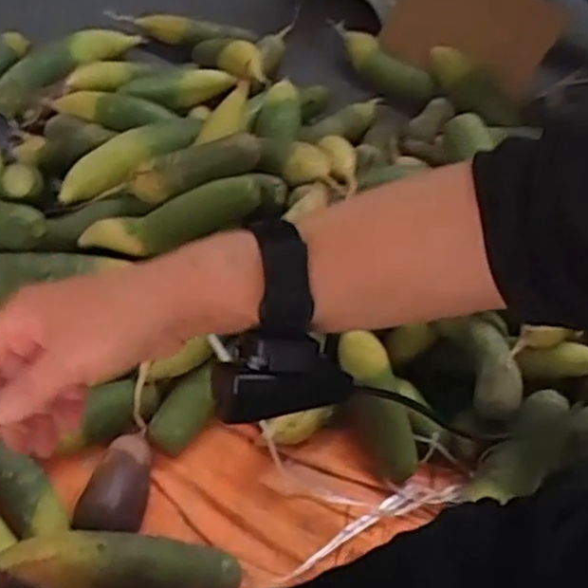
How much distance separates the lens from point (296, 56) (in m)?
1.347

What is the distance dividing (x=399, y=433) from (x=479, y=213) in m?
0.530

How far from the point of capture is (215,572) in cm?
67.1

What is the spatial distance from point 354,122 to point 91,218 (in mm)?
547

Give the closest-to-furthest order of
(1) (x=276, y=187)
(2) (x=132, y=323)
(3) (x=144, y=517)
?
(2) (x=132, y=323) < (3) (x=144, y=517) < (1) (x=276, y=187)

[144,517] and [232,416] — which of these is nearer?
[232,416]

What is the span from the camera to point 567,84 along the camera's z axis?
55.31 inches

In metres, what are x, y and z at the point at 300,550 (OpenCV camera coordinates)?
(0.005, 0.286, 0.752)

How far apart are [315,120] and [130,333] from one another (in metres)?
0.940

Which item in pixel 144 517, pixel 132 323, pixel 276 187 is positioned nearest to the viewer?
pixel 132 323

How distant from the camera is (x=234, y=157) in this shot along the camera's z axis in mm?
851

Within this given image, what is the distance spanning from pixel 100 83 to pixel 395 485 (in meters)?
0.751

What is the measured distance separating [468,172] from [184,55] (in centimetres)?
108.0

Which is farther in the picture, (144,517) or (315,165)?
(315,165)

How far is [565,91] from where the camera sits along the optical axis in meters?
1.396

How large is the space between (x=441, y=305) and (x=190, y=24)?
106.8cm

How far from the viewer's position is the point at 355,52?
1374 millimetres

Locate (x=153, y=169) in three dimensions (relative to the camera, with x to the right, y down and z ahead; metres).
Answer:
(-0.172, -0.148, 0.837)

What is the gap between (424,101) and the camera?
130.0 centimetres

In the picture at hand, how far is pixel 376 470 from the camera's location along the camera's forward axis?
0.832 m

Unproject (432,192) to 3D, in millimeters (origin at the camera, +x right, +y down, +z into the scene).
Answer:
(66, -49, 368)

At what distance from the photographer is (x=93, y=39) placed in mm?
1246

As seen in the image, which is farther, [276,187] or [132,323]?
[276,187]
